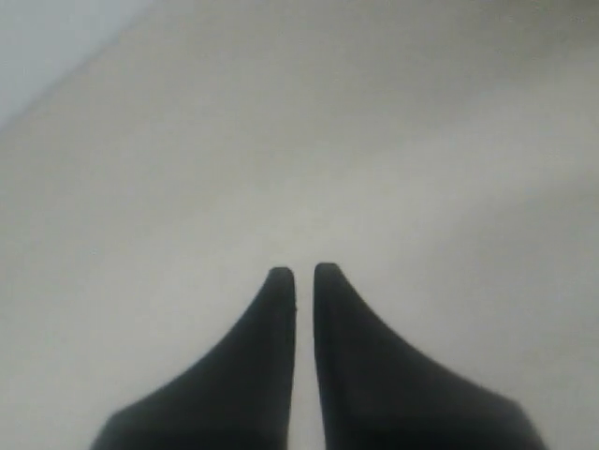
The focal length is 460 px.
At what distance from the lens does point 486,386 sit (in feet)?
0.702

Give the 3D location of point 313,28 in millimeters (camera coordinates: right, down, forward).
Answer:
(10, -119, 313)

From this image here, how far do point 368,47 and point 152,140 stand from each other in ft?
0.574

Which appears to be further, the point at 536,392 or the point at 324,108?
the point at 324,108

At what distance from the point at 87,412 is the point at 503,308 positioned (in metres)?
0.274

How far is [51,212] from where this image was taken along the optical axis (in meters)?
0.384

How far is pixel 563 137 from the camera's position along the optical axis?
0.226 meters

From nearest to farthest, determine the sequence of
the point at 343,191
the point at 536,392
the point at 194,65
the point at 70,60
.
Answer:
the point at 536,392 → the point at 343,191 → the point at 194,65 → the point at 70,60

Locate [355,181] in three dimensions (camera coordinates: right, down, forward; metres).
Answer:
(0.034, -0.013, 0.269)

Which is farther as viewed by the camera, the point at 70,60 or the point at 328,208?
the point at 70,60

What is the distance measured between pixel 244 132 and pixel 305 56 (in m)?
0.065

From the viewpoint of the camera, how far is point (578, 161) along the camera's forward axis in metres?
0.220

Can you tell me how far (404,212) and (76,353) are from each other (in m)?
0.253

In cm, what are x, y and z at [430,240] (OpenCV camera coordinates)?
(6.9, 1.9, 24.1)

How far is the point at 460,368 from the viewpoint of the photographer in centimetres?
22.1

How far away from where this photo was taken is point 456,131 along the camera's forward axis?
250 mm

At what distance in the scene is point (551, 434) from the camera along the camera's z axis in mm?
199

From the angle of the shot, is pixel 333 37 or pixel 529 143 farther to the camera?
pixel 333 37

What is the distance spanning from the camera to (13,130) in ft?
1.438

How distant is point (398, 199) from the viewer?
10.02 inches

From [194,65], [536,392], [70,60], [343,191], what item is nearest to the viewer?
[536,392]

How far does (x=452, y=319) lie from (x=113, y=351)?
22.6cm

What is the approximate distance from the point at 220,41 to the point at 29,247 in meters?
0.230
